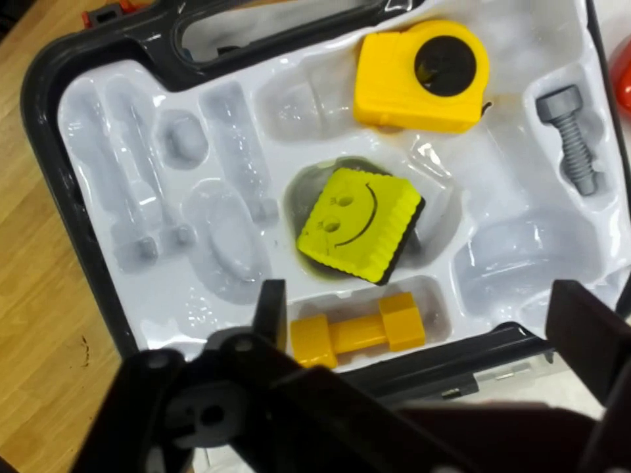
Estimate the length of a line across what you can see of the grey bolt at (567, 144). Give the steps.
Real span ≈ 4.8 cm
Edges: (556, 91), (576, 188)
Apparent span = √((576 − 556)² + (188 − 91)²) = 99 px
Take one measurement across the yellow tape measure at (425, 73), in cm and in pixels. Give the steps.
Real span ≈ 6.3 cm
Edges: (358, 67), (488, 80)
Apparent span = √((488 − 358)² + (80 − 67)²) = 131 px
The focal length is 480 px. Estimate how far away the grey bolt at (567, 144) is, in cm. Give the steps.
Distance = focal length × real span / apparent span = 480 × 4.8 / 99 = 23.3 cm
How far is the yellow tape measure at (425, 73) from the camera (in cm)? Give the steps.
Distance = focal length × real span / apparent span = 480 × 6.3 / 131 = 23.1 cm
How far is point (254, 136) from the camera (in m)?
0.234
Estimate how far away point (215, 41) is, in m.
0.256
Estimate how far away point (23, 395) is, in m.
0.438
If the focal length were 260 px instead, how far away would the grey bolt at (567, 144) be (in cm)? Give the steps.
Distance = focal length × real span / apparent span = 260 × 4.8 / 99 = 12.6 cm
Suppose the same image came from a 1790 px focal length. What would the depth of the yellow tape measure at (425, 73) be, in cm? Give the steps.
Distance = focal length × real span / apparent span = 1790 × 6.3 / 131 = 86.1 cm
